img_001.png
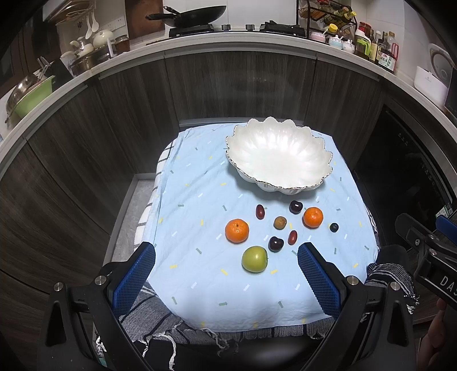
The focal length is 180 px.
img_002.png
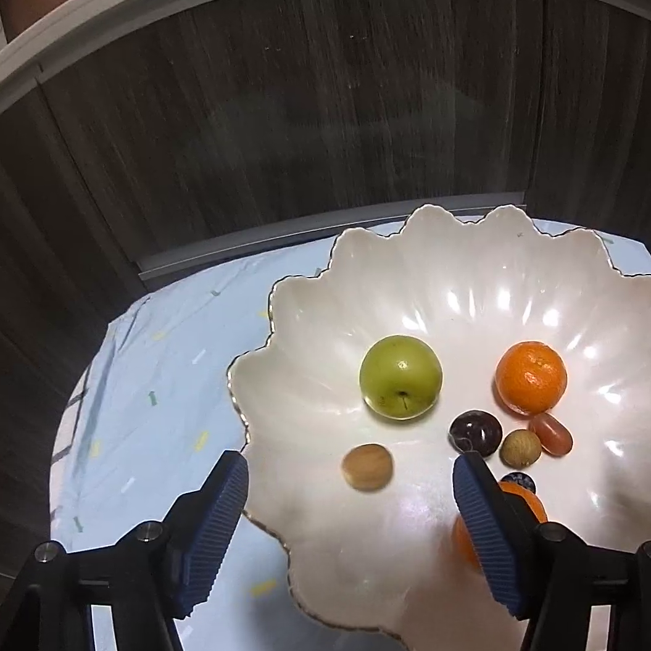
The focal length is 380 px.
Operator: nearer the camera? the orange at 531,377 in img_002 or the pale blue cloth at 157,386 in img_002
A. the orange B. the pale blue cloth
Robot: A
